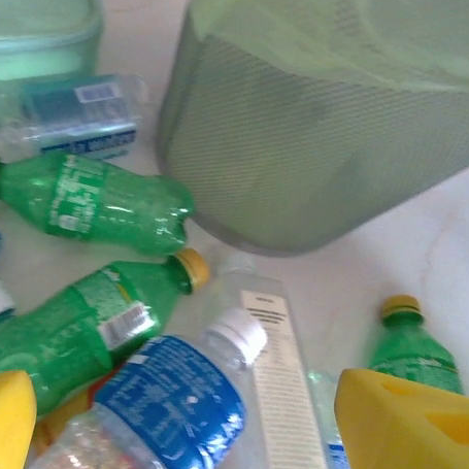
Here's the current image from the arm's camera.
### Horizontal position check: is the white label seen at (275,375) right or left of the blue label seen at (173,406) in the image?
right

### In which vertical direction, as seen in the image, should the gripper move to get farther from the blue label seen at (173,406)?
up

